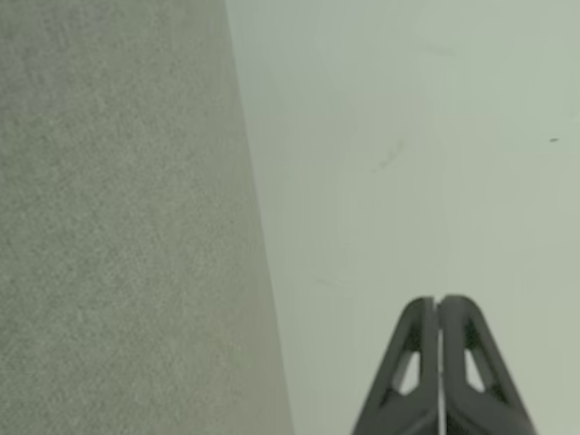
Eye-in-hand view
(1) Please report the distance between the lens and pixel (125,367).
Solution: 235 mm
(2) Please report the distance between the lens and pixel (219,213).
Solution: 320 mm
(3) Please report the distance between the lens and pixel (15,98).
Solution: 179 mm
